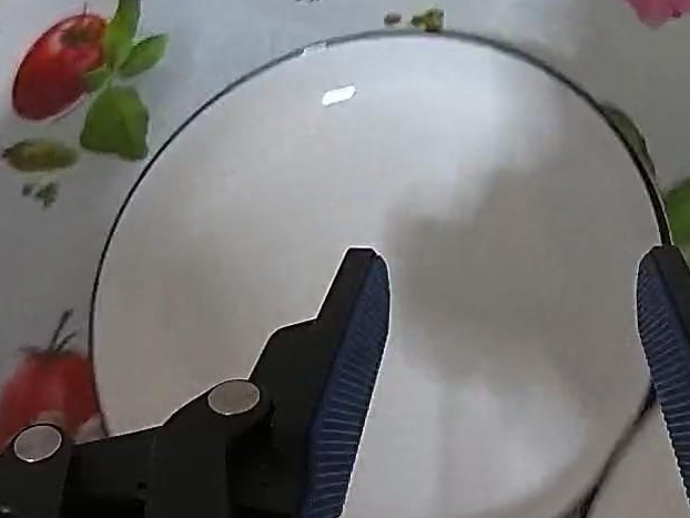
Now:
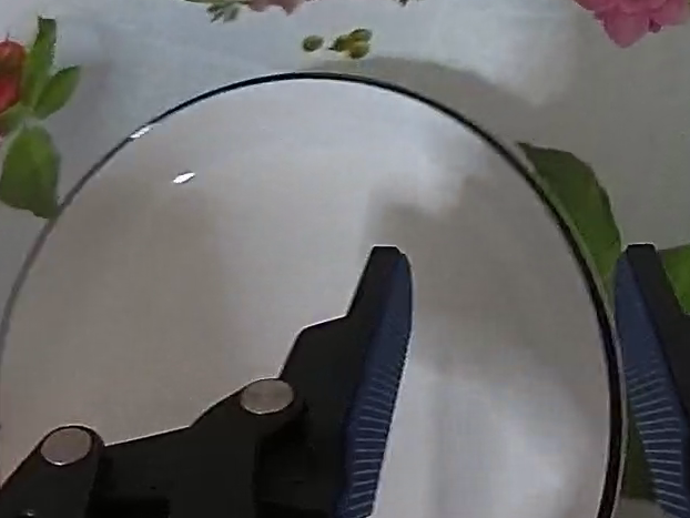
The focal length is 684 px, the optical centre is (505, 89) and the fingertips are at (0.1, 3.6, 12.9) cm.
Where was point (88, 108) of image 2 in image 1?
[176, 69]
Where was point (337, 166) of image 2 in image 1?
[426, 116]
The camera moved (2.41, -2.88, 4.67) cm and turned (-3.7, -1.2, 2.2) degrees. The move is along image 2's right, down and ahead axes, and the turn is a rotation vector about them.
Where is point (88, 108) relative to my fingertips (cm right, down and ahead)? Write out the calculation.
In image 1: (176, 69)
Lens distortion: too large to triangulate
Depth ~ 23.3 cm
Right of the camera ~ -16.4 cm
Down from the camera ~ 0.7 cm
From the fingertips = (right, down, depth) - fingertips = (-16.4, 0.7, 23.3) - (0.1, 3.6, 12.9) = (-16.5, -2.9, 10.4) cm
Would the fingertips close on that exact spot? no
